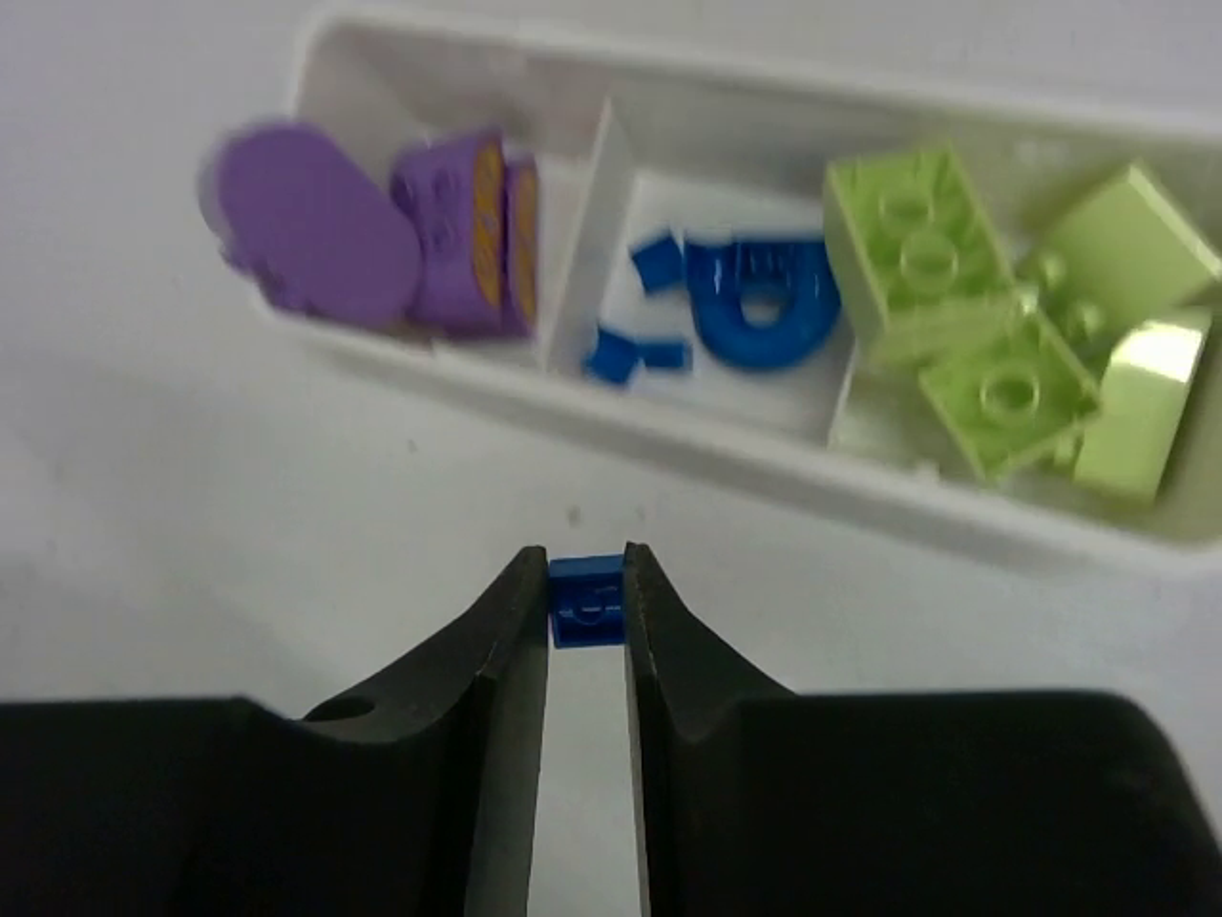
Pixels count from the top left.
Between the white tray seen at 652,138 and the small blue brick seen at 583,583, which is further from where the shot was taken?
The white tray is farther.

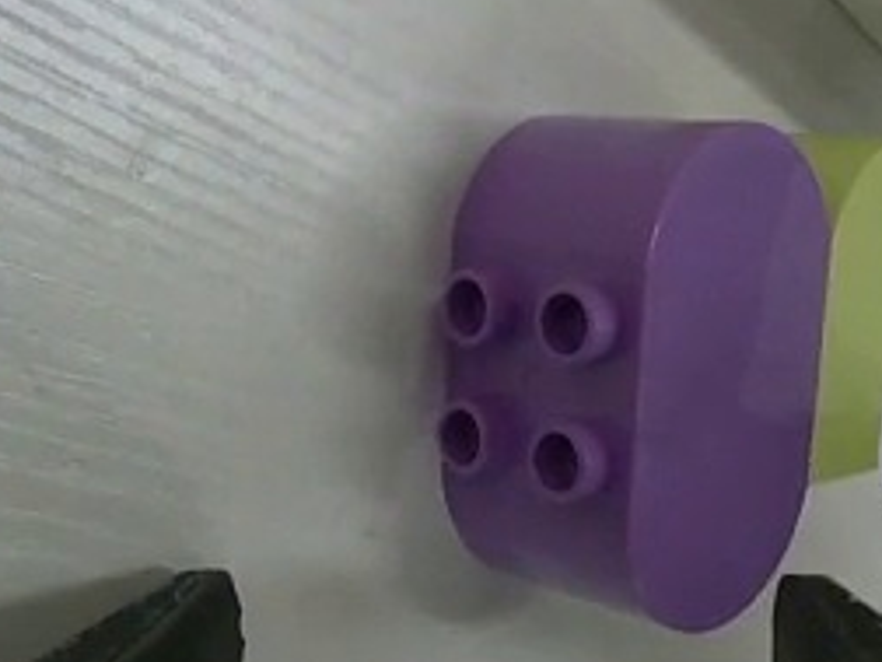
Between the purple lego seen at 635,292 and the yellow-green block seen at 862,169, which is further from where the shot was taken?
The yellow-green block is farther.

